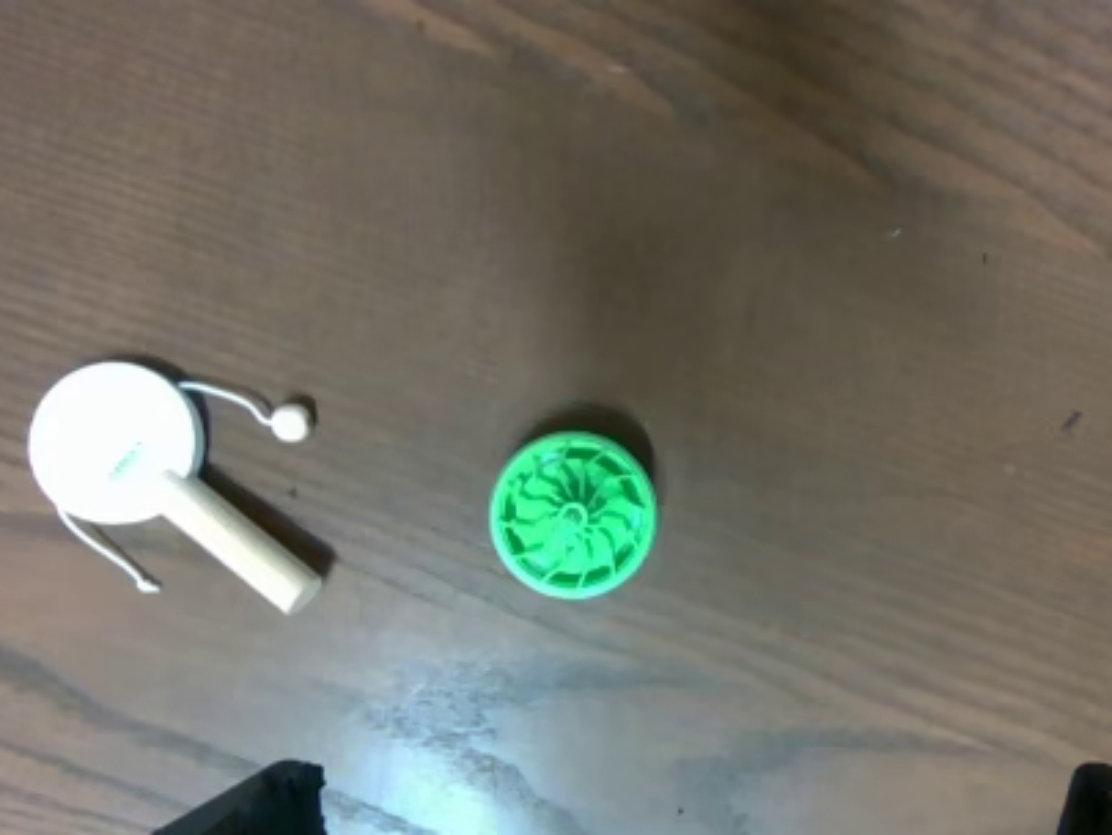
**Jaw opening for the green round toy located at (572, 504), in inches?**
2.0 inches.

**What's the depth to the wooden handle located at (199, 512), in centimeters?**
27.5 centimeters.

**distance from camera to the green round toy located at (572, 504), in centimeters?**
27.5 centimeters.

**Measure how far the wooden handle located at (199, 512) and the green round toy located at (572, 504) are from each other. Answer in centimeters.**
11.6 centimeters.

